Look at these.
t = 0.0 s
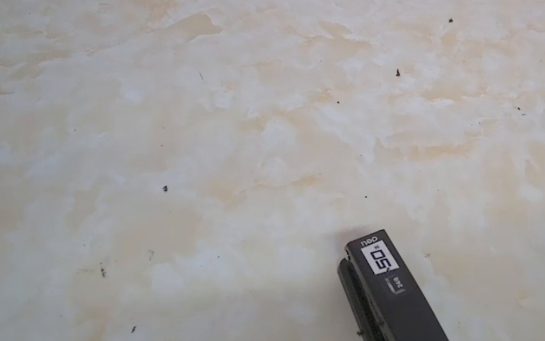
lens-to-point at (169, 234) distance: 28.1 centimetres
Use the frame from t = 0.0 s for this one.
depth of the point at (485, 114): 30.0 centimetres
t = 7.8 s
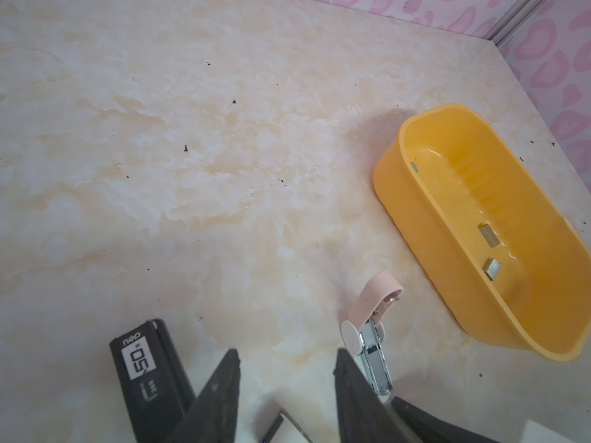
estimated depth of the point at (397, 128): 36.0 centimetres
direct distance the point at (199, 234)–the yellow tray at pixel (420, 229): 21.4 centimetres
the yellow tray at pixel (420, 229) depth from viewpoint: 25.6 centimetres
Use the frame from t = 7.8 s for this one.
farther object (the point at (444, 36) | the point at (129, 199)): The point at (444, 36)
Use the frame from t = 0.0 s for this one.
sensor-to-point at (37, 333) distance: 25.9 centimetres
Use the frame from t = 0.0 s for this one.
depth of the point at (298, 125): 31.6 centimetres
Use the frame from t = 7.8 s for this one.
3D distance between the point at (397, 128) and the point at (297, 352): 30.9 centimetres
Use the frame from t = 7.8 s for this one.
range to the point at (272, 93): 30.5 centimetres
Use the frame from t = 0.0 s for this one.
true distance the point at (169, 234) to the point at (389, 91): 18.5 centimetres
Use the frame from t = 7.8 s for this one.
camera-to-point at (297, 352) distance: 20.7 centimetres
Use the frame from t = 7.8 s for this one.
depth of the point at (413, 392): 22.9 centimetres
